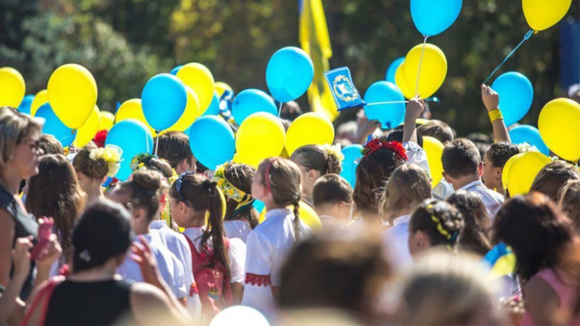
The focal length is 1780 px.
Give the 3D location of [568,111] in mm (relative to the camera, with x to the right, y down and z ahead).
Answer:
(2026, -375, 12906)

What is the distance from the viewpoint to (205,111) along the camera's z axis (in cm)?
1708

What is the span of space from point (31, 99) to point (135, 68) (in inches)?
1108

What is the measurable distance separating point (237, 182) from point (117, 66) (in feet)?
121

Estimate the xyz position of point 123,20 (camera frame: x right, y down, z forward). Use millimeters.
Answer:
(-4906, -4211, 52344)

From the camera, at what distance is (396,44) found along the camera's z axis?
3984 centimetres

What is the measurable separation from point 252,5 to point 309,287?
42701 mm

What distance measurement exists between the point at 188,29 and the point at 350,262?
43.8 metres

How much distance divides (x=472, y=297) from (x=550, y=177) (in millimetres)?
6142

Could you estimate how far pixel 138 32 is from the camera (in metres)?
52.2

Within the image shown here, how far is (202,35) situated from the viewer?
47.8 metres

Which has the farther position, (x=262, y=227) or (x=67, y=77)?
(x=67, y=77)

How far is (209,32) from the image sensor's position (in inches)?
1876

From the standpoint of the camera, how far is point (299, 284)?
4742mm

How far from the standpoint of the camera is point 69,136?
15.6m

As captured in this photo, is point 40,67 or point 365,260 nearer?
point 365,260

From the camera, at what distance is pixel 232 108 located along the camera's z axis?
16266 mm

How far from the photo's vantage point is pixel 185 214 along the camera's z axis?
10.2 meters

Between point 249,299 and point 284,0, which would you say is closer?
point 249,299

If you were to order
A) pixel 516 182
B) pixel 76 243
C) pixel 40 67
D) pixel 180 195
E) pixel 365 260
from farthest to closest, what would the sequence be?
pixel 40 67, pixel 516 182, pixel 180 195, pixel 76 243, pixel 365 260

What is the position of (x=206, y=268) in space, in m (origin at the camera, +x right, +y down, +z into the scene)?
(-0.48, 0.61, 10.16)

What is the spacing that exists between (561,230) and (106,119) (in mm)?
11331

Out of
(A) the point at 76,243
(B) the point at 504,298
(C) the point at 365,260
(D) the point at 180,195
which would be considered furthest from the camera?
(D) the point at 180,195
